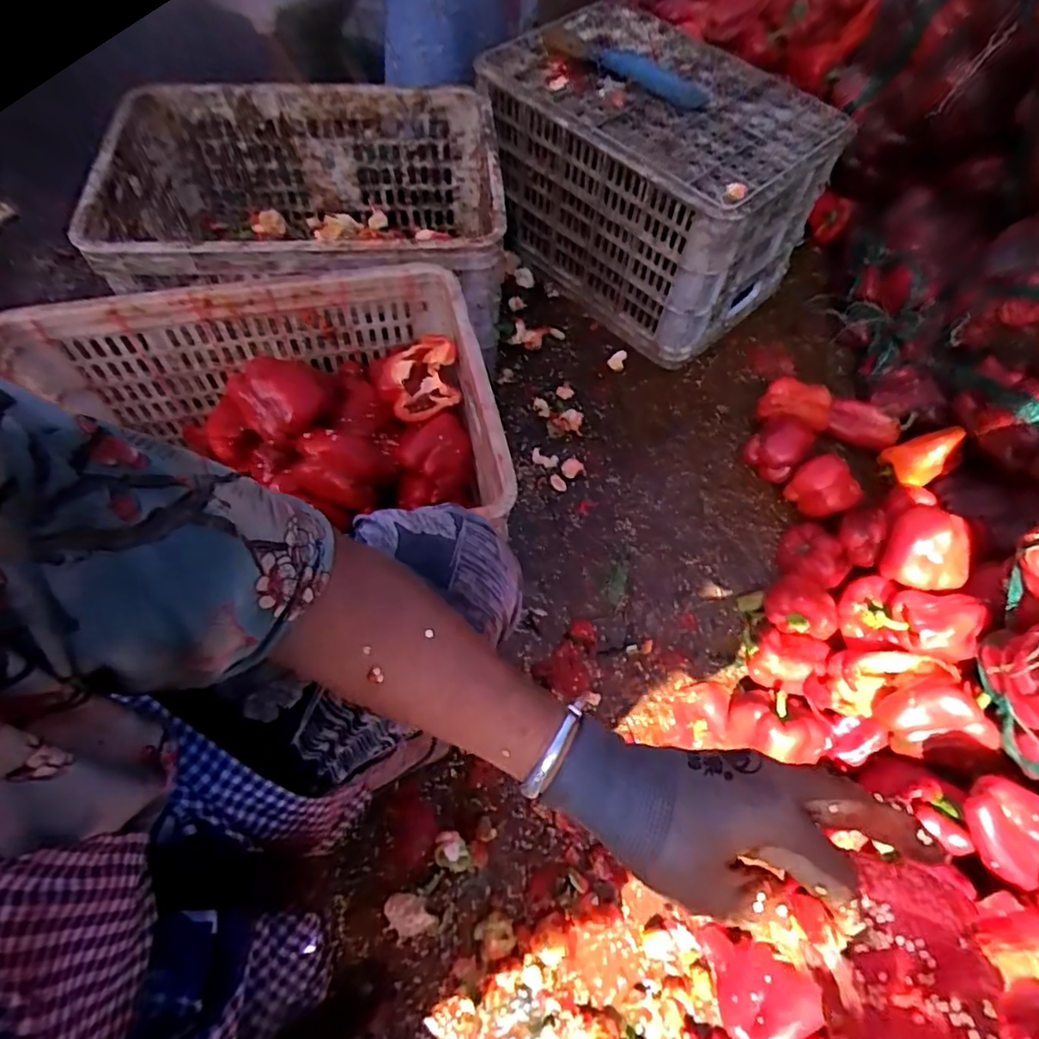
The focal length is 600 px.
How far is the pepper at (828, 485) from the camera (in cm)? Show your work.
Edges: (784, 498), (846, 462)
Physical size ≈ 10.4 cm
Size in the image = sqrt((846 - 784)^2 + (498 - 462)^2) = 72 px
Distance from the camera = focal length * physical size / size in the image = 600 * 10.4 / 72 = 86.7 cm
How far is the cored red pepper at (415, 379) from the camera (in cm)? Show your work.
Edges: (378, 391), (457, 352)
Physical size ≈ 10.7 cm
Size in the image = sqrt((457 - 378)^2 + (391 - 352)^2) = 88 px
Distance from the camera = focal length * physical size / size in the image = 600 * 10.7 / 88 = 73.0 cm
